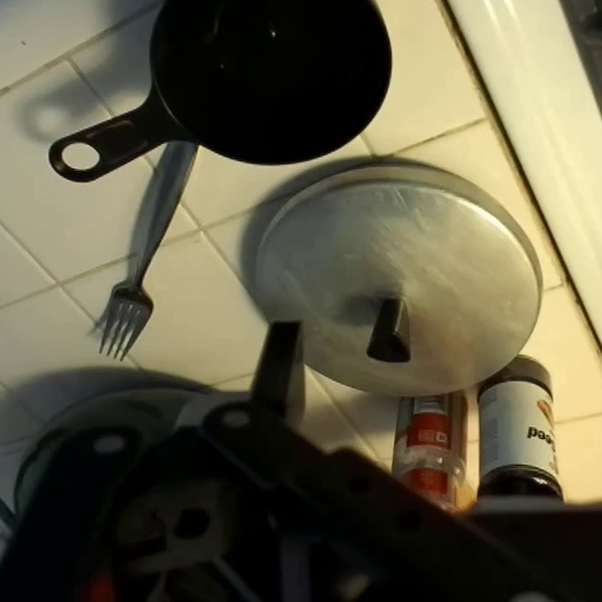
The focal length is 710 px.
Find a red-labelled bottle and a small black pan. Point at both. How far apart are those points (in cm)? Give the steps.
Red-labelled bottle: at (430, 447), depth ≈ 41.4 cm
Small black pan: at (272, 59), depth ≈ 32.5 cm
Offset across the image ≈ 21.6 cm
Depth offset = 41.4 − 32.5 = 8.9 cm
Total distance = √(offset across the image² + depth offset²) = √(21.6² + 8.9²) = 23.4 cm
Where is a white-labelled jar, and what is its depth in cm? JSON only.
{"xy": [518, 431], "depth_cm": 39.2}
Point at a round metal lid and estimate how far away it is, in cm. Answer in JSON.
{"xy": [410, 242], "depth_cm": 35.3}
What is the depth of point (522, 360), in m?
0.432
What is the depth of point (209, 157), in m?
0.372
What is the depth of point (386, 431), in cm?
49.5
